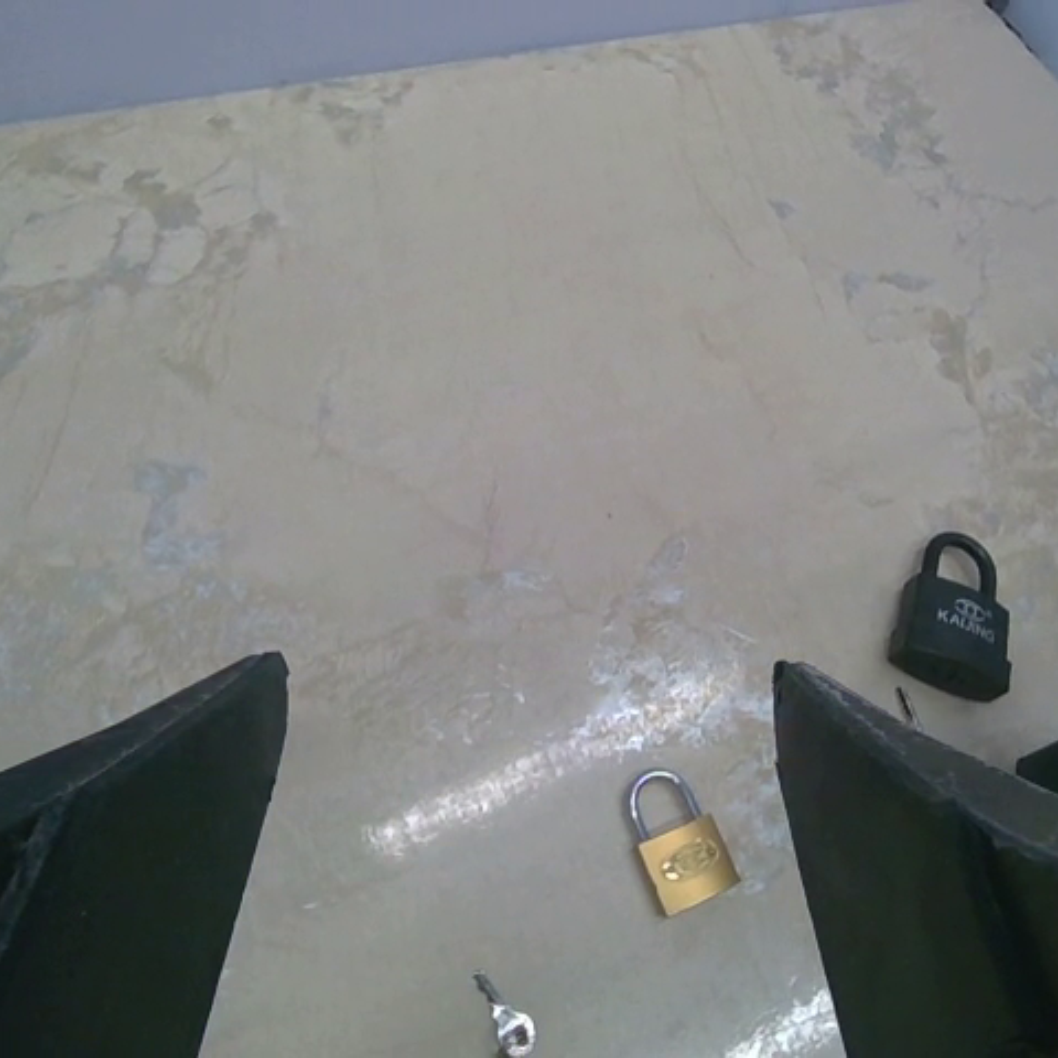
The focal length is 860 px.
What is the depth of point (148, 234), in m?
0.458
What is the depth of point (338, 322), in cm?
45.9
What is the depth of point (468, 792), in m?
0.367
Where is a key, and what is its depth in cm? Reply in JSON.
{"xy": [512, 1026], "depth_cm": 33.1}
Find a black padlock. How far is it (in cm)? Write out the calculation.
Location: (948, 640)
Edges: (902, 600), (1009, 627)
Size in pixels = √((1009 − 902)² + (627 − 600)²) = 110 px
Real size ≈ 5.6 cm
Distance from the camera = focal length × real size / size in pixels = 860 × 5.6 / 110 = 43.8 cm
